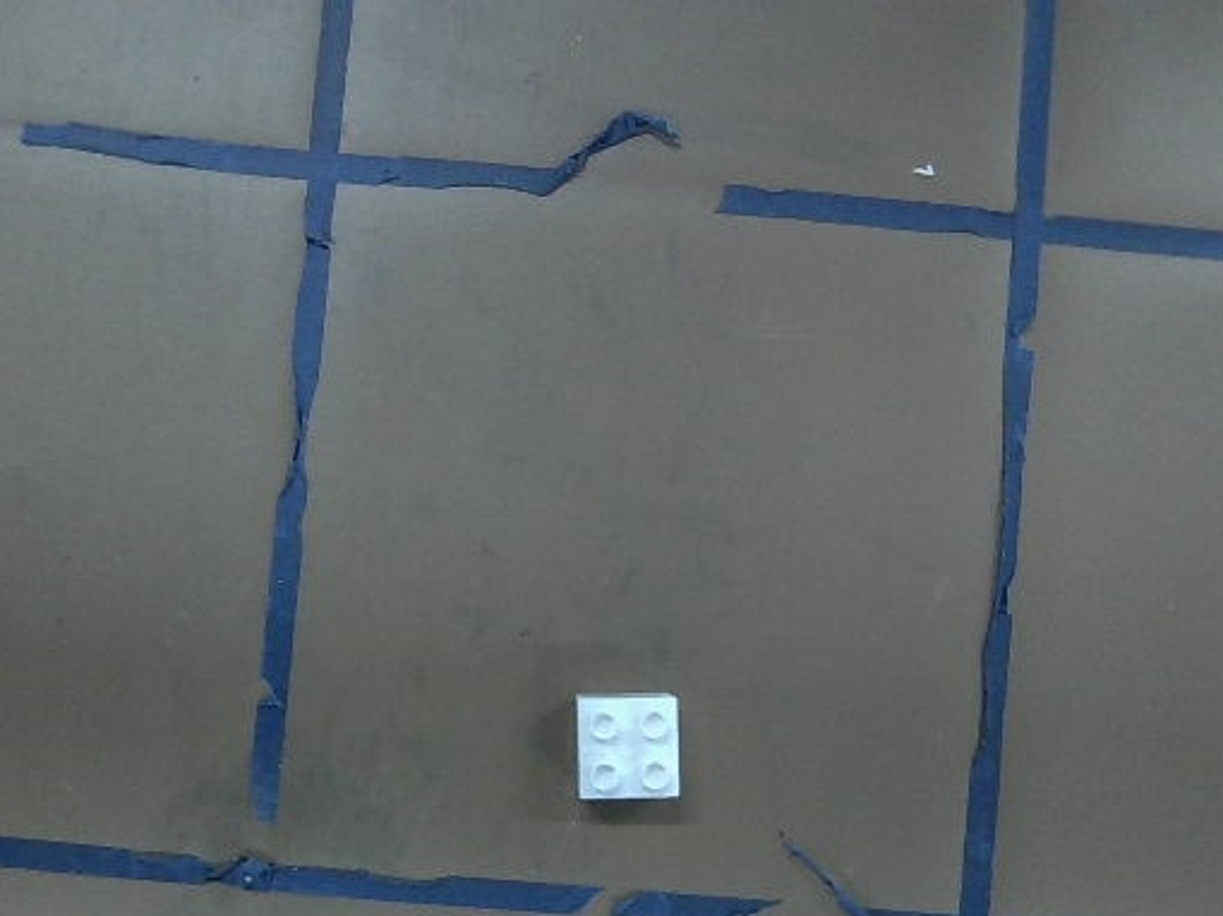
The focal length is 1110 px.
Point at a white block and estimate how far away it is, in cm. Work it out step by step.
Position in the image: (627, 732)
Edges: (629, 696), (629, 799)
Size in the image = 799 − 696 = 103 px
Actual size ≈ 3.2 cm
Distance from the camera = focal length × actual size / size in the image = 1110 × 3.2 / 103 = 34.5 cm
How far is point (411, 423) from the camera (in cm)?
37.1
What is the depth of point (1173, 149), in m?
0.38
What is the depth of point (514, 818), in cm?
36.6
